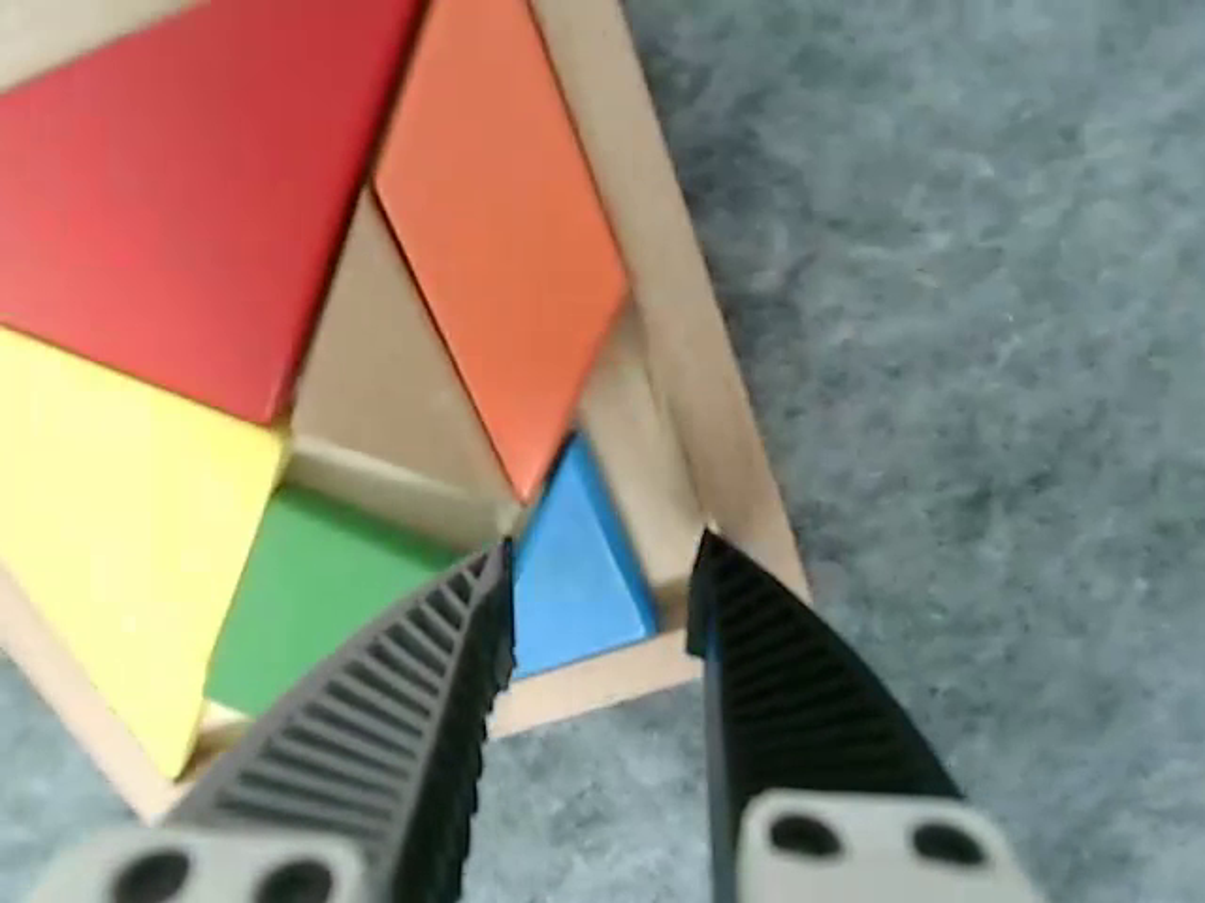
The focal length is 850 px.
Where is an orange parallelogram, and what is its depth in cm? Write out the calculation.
Location: (499, 247)
Edge pixels: (413, 275), (601, 207)
Size in the image = √((601 - 413)² + (275 - 207)²) = 200 px
True size ≈ 2.6 cm
Depth = focal length × true size / size in the image = 850 × 2.6 / 200 = 11.1 cm
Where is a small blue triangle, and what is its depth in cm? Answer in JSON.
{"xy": [575, 586], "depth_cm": 13.5}
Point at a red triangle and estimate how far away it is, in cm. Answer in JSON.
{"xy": [179, 187], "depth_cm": 10.8}
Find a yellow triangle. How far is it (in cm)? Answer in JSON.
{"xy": [104, 510], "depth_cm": 12.8}
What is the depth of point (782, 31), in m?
0.11
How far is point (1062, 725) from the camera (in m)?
0.15
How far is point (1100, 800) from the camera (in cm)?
15.8
